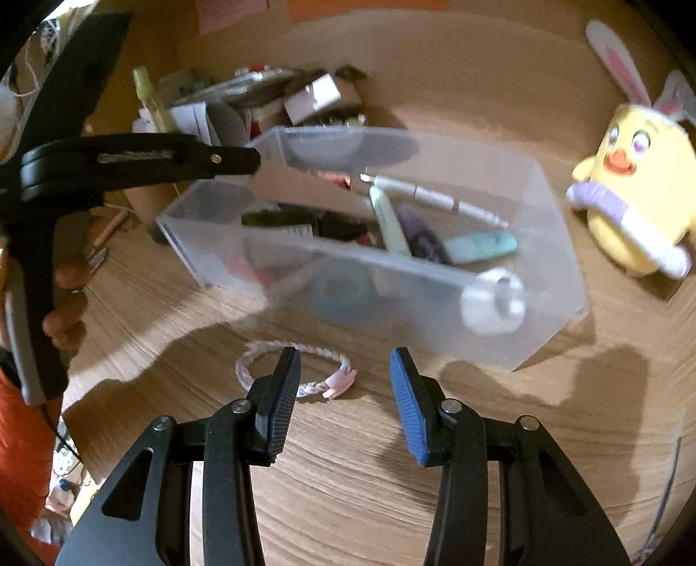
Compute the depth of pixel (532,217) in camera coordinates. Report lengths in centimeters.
16.1
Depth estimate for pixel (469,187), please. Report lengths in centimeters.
21.2
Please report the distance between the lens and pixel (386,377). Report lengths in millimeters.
151
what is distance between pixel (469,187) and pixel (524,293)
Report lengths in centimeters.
16.0
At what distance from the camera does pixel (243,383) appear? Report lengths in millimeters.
142
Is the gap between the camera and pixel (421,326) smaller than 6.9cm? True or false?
False
